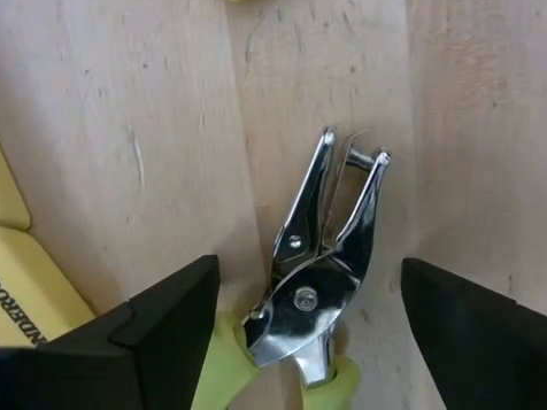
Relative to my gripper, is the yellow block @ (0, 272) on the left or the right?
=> left
